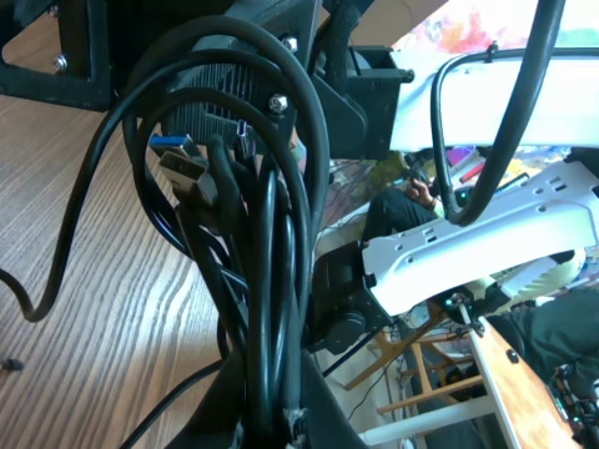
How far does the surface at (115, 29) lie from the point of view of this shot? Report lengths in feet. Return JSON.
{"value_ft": 0.5}
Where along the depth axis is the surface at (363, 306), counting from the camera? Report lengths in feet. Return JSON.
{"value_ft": 1.2}
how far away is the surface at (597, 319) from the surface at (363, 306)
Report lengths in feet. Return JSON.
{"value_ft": 7.3}
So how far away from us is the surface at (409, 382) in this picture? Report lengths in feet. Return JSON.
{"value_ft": 9.2}
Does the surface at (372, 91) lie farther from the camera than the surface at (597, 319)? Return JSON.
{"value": false}
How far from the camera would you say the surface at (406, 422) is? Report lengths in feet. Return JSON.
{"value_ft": 5.7}
